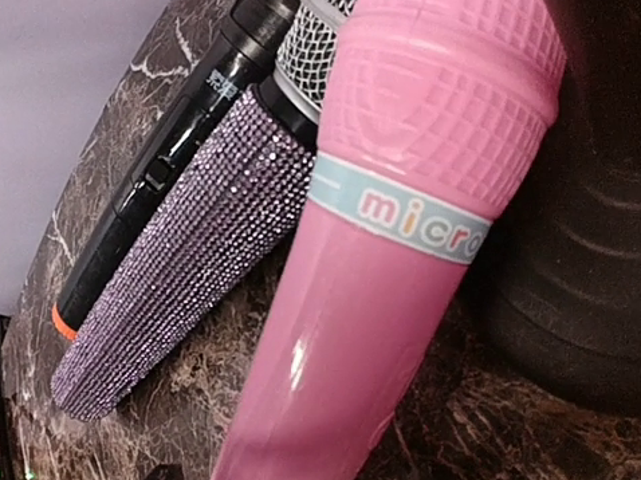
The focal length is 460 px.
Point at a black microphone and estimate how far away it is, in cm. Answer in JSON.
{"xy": [236, 62], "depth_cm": 15.1}
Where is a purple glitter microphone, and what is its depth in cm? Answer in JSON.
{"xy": [236, 199], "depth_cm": 13.6}
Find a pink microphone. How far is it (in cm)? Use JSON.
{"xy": [439, 111], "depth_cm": 7.1}
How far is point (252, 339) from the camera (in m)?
0.165
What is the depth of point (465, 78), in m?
0.068
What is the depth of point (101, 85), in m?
0.407
